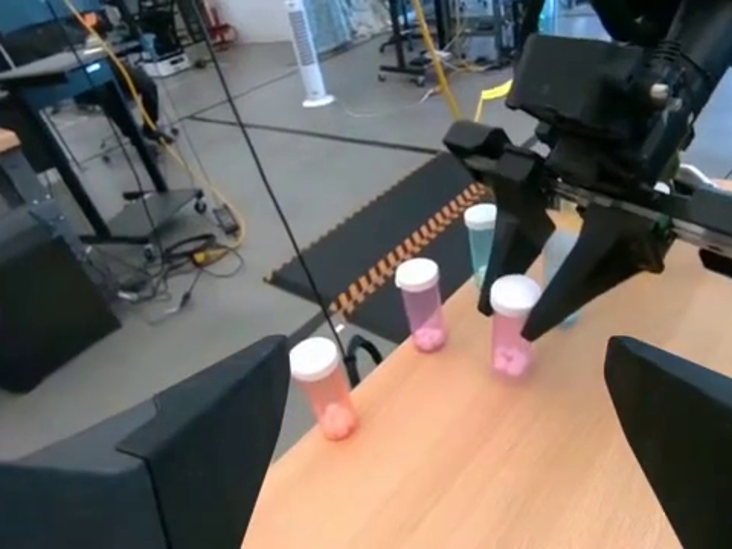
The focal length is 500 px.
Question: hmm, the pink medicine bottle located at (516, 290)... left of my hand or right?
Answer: right

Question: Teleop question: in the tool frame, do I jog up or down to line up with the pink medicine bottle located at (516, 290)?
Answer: down

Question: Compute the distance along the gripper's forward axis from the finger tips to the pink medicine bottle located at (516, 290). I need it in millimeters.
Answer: approx. 150 mm

